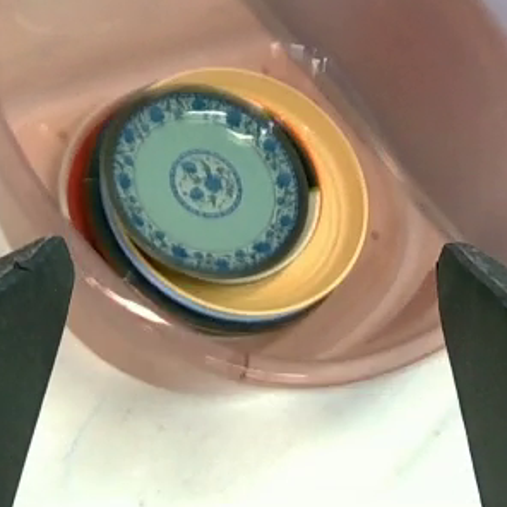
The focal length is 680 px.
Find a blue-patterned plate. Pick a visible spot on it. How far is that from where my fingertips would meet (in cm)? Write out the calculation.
Where the fingertips would meet: pixel (250, 257), depth ≈ 14.9 cm
Blue-patterned plate: pixel (202, 173), depth ≈ 50.4 cm
Forward = object depth − fingertip depth = 50.4 − 14.9 = 35.5 cm
Right of the fingertips ≈ -4.8 cm
Down from the fingertips ≈ -2.2 cm
Straight-line distance = √(forward² + right² + down²) = √(35.5² + (-4.8)² + (-2.2)²) = 35.9 cm
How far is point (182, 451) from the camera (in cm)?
45.2
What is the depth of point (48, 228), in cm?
34.4
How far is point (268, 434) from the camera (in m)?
0.482
